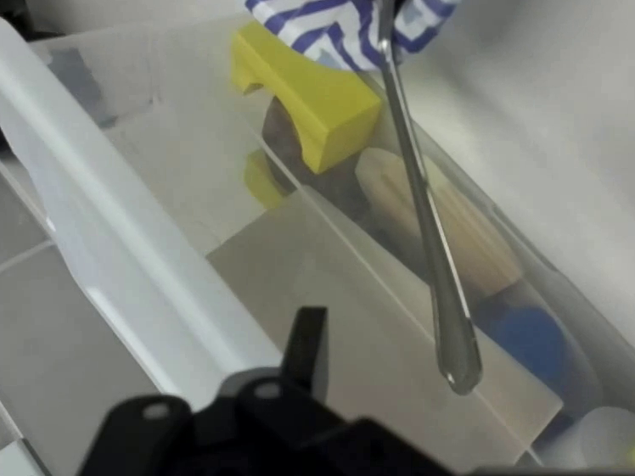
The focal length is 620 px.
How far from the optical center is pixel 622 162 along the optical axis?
0.592 feet

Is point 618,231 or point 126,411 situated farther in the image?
point 618,231

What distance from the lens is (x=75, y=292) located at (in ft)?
1.76

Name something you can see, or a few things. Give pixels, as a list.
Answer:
- silver spatula [423,189]

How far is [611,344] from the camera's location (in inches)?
8.71

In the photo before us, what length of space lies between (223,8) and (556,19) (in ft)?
0.66

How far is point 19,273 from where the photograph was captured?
1.787ft

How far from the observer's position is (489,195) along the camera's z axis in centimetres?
23.5

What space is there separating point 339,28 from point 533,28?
2.46 inches

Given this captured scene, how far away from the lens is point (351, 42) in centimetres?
20.0

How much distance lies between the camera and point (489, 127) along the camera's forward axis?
8.58 inches

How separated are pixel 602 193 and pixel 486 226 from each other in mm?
58

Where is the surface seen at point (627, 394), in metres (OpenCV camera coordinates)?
(0.116, 0.058, 0.222)

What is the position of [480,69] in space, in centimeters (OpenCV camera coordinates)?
(5.5, -5.7, 20.8)

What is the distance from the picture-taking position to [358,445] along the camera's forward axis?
0.299 feet

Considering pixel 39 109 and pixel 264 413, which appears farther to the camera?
pixel 39 109

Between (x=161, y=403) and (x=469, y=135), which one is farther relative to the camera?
(x=469, y=135)

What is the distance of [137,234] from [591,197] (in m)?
0.14
